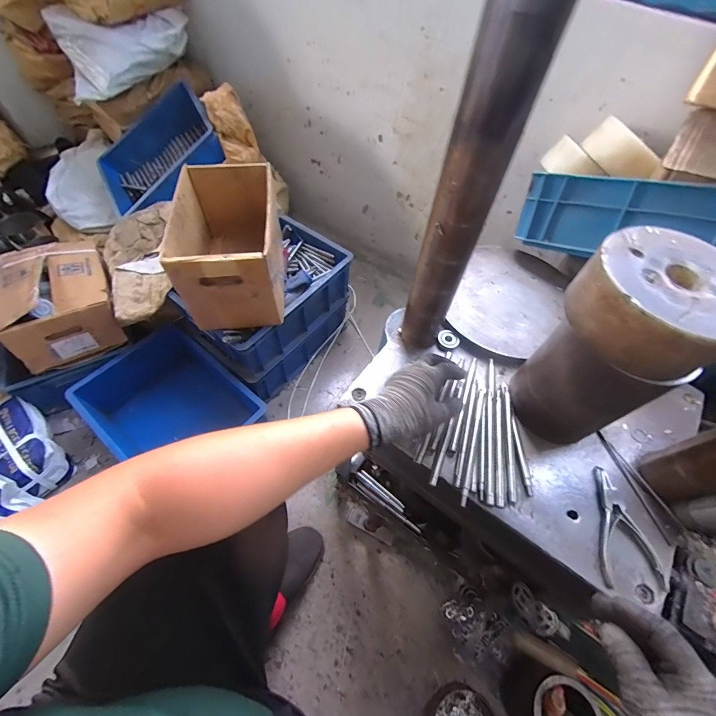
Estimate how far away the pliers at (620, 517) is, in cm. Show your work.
Edges: (594, 467), (667, 590)
Actual size across the line of sight ~ 18.2 cm
Size in the image = sqrt((667 - 594)**2 + (590 - 467)**2) = 143 px
Focal length ~ 340 px
Depth = focal length * actual size / size in the image = 340 * 18.2 / 143 = 43.3 cm
